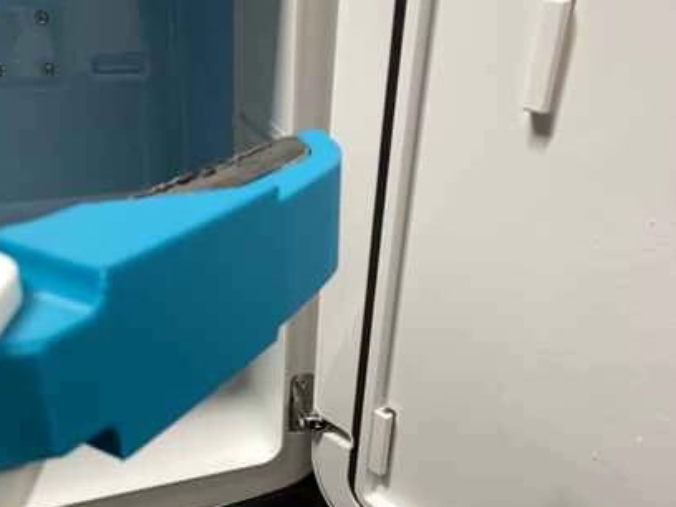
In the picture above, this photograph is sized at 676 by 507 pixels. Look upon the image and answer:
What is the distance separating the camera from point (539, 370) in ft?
0.86

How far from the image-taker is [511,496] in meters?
0.28

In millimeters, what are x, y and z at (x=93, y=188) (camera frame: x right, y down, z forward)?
(-164, -44, 477)

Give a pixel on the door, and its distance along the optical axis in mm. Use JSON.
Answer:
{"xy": [628, 222], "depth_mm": 228}

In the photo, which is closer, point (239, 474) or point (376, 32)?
point (376, 32)

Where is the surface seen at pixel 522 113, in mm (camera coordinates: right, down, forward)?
(60, -45, 243)

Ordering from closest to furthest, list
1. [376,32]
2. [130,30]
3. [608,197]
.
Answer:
[608,197] → [376,32] → [130,30]

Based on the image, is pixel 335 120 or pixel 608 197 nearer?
pixel 608 197

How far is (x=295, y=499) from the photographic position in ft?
1.25

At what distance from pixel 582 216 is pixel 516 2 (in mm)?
70

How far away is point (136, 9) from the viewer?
44.3 centimetres

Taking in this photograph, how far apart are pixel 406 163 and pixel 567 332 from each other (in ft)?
0.28

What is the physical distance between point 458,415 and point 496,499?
3.6cm

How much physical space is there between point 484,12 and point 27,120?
12.30 inches

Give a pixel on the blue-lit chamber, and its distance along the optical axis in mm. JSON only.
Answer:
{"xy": [17, 55], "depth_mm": 427}

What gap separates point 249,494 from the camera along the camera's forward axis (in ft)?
1.22

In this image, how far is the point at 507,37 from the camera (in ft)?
0.79

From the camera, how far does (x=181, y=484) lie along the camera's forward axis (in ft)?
1.15

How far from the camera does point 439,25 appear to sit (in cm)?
25.6
